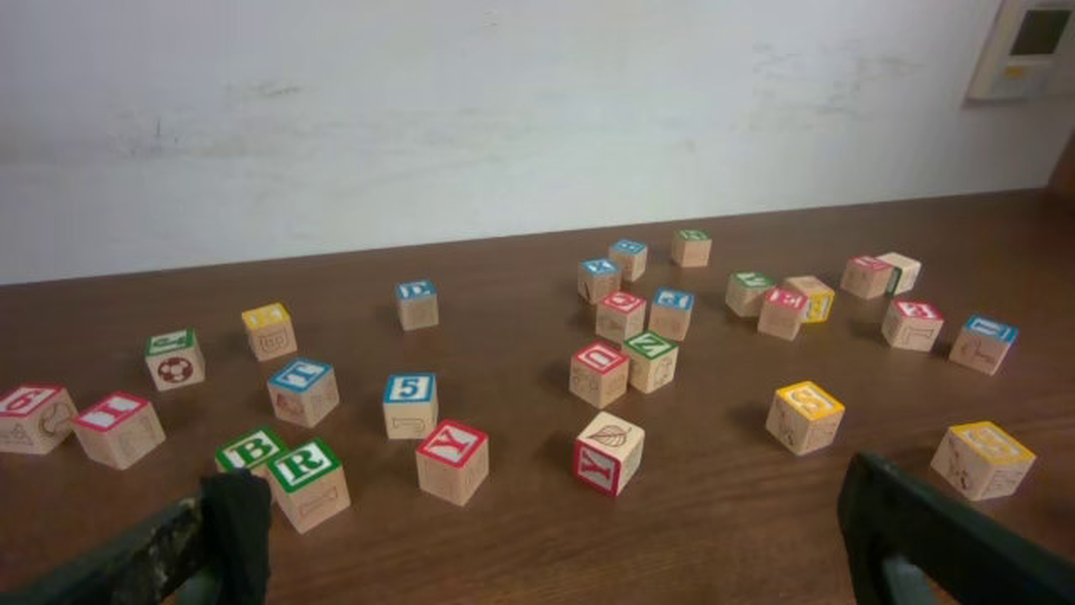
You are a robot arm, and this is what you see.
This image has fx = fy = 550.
Input: For a robot that picked up the green-faced cube near (173, 352), which way would it carry it to reach the leaf-picture cube near (610, 439), left or right in the frame? Answer in JSON.
Output: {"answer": "right"}
Input: Is the red-and-white cube near (39, 412) to the left or right of the leaf-picture cube near (610, 439) in the image? Answer in JSON.
Output: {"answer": "left"}
Input: Is the leaf-picture cube near (610, 439) wider than 20mm in width? Answer in JSON.
Output: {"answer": true}
